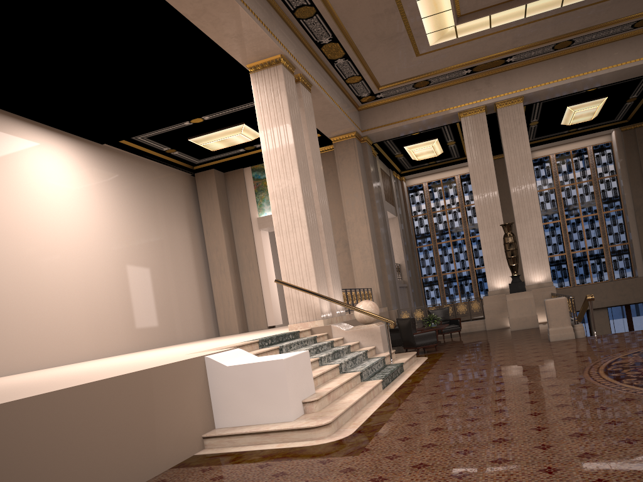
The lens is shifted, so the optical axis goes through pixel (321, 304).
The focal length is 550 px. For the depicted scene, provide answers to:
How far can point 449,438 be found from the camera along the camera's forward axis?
4.73m

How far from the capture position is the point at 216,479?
181 inches

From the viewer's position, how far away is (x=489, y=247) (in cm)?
1594

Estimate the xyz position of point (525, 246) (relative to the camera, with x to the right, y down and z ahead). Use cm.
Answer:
(576, -163, 1564)

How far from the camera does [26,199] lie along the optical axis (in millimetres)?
11548

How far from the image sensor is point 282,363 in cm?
583

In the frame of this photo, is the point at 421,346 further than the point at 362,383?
Yes

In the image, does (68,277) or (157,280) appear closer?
(68,277)

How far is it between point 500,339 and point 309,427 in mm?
8305

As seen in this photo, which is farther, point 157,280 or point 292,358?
point 157,280

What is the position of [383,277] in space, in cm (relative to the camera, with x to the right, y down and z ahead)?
(191, -84, 1692)

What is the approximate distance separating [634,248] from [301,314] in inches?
623

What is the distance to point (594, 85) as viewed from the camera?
15500mm

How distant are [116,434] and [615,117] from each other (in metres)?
21.0

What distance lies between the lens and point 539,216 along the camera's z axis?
15.5m

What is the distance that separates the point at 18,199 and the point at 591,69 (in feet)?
47.6

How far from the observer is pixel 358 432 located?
18.0ft

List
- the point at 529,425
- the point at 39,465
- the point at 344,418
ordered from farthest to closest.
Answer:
the point at 344,418 > the point at 529,425 > the point at 39,465

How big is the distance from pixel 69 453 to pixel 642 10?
52.0 ft

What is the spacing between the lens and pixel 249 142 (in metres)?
16.3

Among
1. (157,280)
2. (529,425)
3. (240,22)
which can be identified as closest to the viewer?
(529,425)

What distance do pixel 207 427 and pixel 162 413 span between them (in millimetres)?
817

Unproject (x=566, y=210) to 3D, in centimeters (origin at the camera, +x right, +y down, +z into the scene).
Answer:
(975, -374, 2201)
